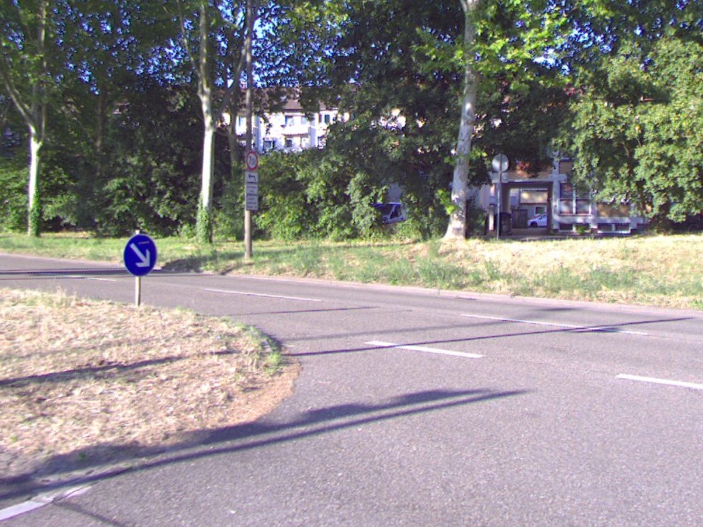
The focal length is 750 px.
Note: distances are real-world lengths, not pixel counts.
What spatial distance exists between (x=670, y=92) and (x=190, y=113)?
24033mm

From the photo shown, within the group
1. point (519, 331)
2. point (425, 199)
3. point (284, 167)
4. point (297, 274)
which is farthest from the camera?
point (284, 167)

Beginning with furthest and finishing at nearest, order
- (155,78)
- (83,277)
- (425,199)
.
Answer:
(155,78) > (425,199) > (83,277)

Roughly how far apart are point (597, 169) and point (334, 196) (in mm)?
13489

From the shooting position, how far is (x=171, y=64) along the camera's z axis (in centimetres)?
3926

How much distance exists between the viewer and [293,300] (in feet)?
44.8

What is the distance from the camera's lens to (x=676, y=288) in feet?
50.3

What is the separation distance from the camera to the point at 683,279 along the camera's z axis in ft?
52.1

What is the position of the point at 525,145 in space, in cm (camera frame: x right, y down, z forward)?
(667, -439, 2883)

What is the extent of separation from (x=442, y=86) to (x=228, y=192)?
12.4m

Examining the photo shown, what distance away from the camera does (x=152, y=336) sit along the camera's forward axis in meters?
8.17

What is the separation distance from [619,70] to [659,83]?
268 cm

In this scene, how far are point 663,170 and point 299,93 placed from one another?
2268 cm

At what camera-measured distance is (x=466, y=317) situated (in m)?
12.1

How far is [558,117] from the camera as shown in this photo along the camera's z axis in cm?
2479

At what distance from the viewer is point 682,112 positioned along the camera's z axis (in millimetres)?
22302

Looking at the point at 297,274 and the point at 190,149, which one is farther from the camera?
the point at 190,149

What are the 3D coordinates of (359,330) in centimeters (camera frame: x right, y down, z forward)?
(9, 85, 1002)

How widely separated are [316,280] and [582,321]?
8.32 m

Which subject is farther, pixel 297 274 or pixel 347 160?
pixel 347 160

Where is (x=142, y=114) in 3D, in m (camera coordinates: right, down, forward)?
(-11.36, -7.80, 40.21)

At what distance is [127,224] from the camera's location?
38488mm

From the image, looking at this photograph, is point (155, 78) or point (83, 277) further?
point (155, 78)
